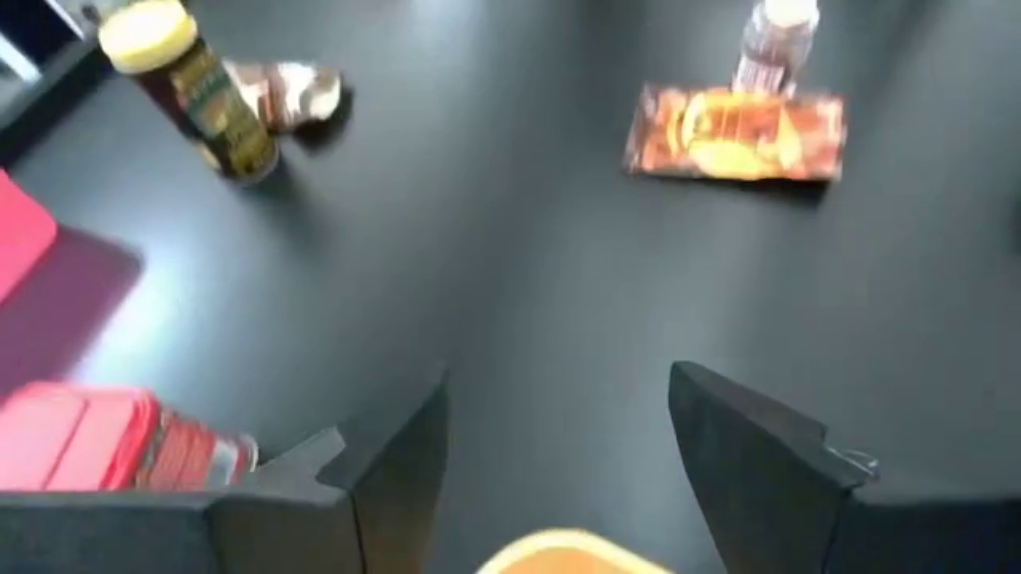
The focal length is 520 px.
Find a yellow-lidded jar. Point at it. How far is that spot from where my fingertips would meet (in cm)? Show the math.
Where the fingertips would meet: pixel (562, 382), depth: about 11.0 cm
Yellow-lidded jar: pixel (153, 47), depth: about 28.2 cm
Ahead = object depth - fingertip depth = 28.2 - 11.0 = 17.2 cm
Right of the fingertips: about -20.9 cm
Down from the fingertips: about -15.4 cm
Distance = sqrt(ahead^2 + right^2 + down^2) = sqrt(17.2^2 + (-20.9)^2 + (-15.4)^2) = 31.1 cm
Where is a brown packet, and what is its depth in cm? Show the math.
Position in the image: (721, 134)
Edges: (632, 128), (842, 141)
Size in pixels = sqrt((842 - 632)^2 + (141 - 128)^2) = 210 px
True size: about 12.4 cm
Distance = focal length * true size / size in pixels = 520 * 12.4 / 210 = 30.7 cm
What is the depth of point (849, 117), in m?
0.336
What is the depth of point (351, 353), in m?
0.292
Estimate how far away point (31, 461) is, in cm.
19.3
